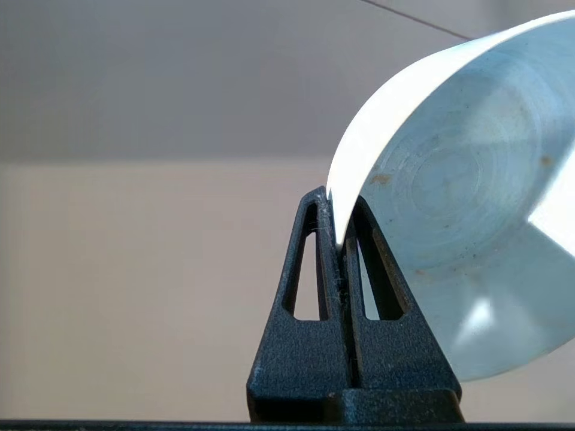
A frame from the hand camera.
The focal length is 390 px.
Measured from the camera, the dish at <490, 197> is 18.0 cm away.
Measured from the camera, the point at <541, 410> is 38.1 cm away.
Measured from the camera, the point at <29, 123> is 25.9 cm away.
Measured from the camera, the point at <474, 179> is 17.4 cm away.
Measured from the camera, the point at <166, 35> is 31.7 cm away.
Measured from the camera, the point at <463, 160> is 16.9 cm away.
